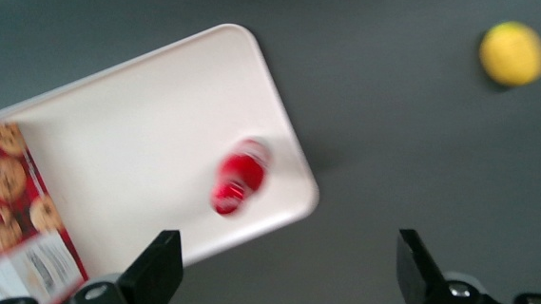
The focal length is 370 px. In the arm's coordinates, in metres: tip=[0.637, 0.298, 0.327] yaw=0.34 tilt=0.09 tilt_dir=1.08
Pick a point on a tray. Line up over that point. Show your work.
Tray: pixel (133, 158)
Spot straight below the gripper: (285, 135)
Error right in the image ≈ -0.198 m
Error up in the image ≈ -0.024 m
Image right, in the arm's axes = (cos(yaw), sin(yaw)) = (cos(0.34), sin(0.34)) = (0.943, 0.333)
Image up, in the arm's axes = (-sin(yaw), cos(yaw)) = (-0.333, 0.943)
Move = error right × image right + error up × image up = -0.198 × (0.943, 0.333) + (-0.024) × (-0.333, 0.943) = (-0.179, -0.089) m
Goal = tip + move = (0.637, 0.298) + (-0.179, -0.089) = (0.458, 0.209) m
Distance to move = √((-0.179)² + (-0.089)²) = 0.200 m
Lined up already (within 0.02 m)? 0.200 ≥ 0.02, so no
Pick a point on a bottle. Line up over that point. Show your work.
Bottle: pixel (238, 179)
Spot straight below the gripper: (285, 135)
Error right in the image ≈ -0.048 m
Error up in the image ≈ -0.029 m
Image right, in the arm's axes = (cos(yaw), sin(yaw)) = (cos(0.34), sin(0.34)) = (0.943, 0.333)
Image up, in the arm's axes = (-sin(yaw), cos(yaw)) = (-0.333, 0.943)
Move = error right × image right + error up × image up = -0.048 × (0.943, 0.333) + (-0.029) × (-0.333, 0.943) = (-0.036, -0.043) m
Goal = tip + move = (0.637, 0.298) + (-0.036, -0.043) = (0.601, 0.255) m
Distance to move = √((-0.036)² + (-0.043)²) = 0.056 m
Lined up already (within 0.02 m)? 0.056 ≥ 0.02, so no
